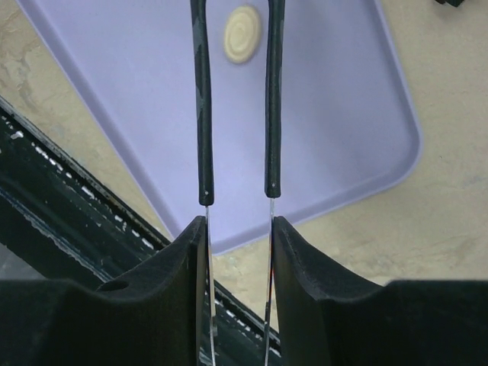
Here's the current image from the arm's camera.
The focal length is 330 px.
Robot, is the tweezers at (274, 175) under 4.3 centimetres from your finger tips? Yes or no? Answer: yes
How far away along the pointing direction is the tray at (117, 41) from the gripper fingertips? Tell me briefly. Answer: 15.7 centimetres.
If the jaws kept going straight ahead, would they pass within 3.8 centimetres of the tray at (117, 41)? Yes or no? Answer: no
